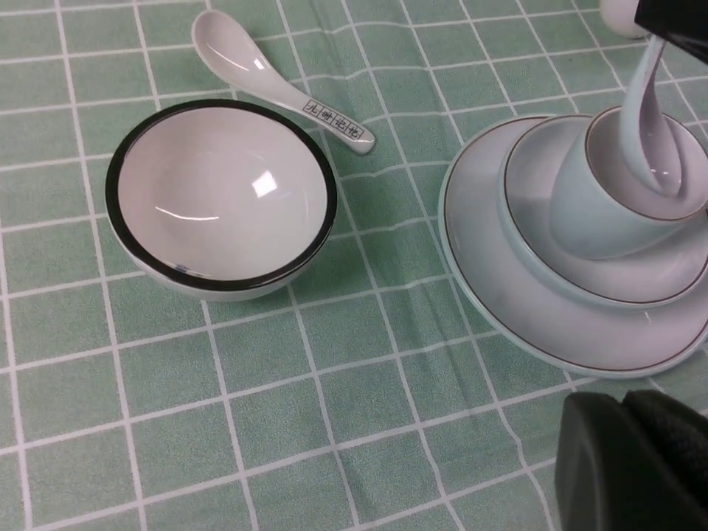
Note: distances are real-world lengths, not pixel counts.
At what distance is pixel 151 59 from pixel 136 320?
178 millimetres

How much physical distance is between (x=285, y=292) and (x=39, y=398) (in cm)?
13.3

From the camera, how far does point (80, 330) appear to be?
34.1cm

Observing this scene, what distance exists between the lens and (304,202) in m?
0.352

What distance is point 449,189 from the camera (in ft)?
1.317

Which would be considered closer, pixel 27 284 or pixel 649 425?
pixel 649 425

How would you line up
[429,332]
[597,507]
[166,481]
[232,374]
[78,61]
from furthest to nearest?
[78,61], [429,332], [232,374], [166,481], [597,507]

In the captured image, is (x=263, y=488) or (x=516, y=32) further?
(x=516, y=32)

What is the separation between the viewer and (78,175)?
1.249 feet

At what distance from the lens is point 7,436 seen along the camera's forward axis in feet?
1.026

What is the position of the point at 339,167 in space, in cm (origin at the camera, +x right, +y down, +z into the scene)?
(-0.9, -6.1, 41.8)

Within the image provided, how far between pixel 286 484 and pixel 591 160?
0.746ft

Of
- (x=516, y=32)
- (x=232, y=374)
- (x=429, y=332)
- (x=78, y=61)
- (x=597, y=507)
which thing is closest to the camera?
(x=597, y=507)

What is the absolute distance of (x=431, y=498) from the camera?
33.6cm

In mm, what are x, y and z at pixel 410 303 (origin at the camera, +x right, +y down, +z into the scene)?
(33, 22, 385)

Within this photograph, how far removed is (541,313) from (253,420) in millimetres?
172

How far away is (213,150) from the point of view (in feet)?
1.185

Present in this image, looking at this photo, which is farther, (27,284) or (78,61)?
(78,61)

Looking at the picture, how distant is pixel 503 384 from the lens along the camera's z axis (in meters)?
0.373

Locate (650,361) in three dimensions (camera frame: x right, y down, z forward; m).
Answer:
(0.168, 0.055, 0.379)

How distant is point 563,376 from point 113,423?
0.245 m

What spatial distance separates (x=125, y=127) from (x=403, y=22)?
212mm

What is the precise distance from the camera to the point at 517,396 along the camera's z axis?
1.220 feet
